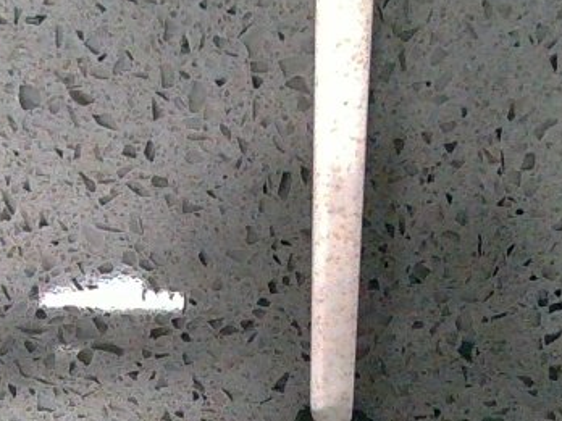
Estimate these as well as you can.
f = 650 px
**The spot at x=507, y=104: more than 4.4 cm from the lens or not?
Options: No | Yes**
Yes

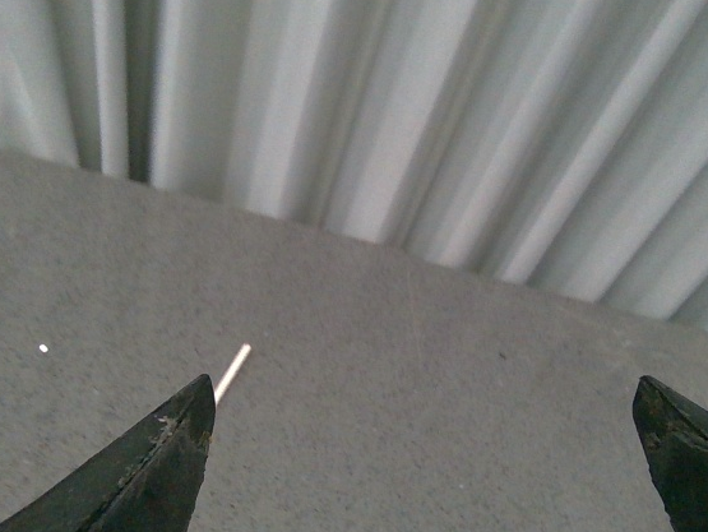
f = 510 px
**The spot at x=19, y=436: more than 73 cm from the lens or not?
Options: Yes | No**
No

